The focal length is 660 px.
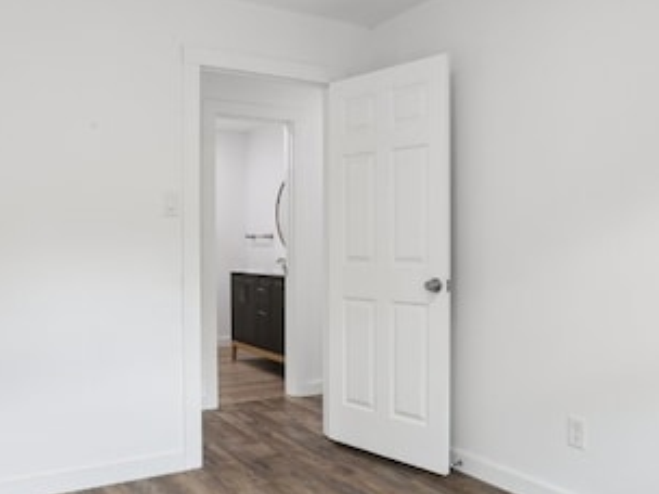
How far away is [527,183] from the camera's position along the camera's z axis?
2947 mm

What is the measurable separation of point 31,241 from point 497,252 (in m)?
2.12

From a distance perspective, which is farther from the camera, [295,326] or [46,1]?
[295,326]

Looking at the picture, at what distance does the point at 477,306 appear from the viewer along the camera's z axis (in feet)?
10.5

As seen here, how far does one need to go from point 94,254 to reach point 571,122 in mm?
2199

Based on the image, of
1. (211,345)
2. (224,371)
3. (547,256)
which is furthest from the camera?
(224,371)

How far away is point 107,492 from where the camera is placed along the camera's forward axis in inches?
118

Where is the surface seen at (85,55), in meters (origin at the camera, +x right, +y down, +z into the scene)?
(-1.14, -0.89, 3.08)

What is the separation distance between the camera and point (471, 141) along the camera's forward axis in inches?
128

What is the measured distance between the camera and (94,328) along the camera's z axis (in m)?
3.09

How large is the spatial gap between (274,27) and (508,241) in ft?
5.64

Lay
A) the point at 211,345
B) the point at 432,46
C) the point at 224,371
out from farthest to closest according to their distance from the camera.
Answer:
the point at 224,371 → the point at 211,345 → the point at 432,46

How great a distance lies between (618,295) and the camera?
2555 millimetres

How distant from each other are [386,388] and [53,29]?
7.76 ft

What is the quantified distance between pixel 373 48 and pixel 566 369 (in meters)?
2.19

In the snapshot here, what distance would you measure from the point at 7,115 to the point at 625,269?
8.72ft

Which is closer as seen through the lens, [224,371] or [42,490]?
[42,490]

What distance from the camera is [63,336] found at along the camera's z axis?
3.02m

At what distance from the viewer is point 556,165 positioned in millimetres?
2813

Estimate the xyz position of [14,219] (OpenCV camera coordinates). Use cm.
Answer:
(-140, -12, 292)

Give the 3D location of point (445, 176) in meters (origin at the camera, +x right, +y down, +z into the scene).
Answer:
(0.55, -0.34, 3.17)

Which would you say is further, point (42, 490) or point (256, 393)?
point (256, 393)

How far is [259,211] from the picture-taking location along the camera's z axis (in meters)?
7.09
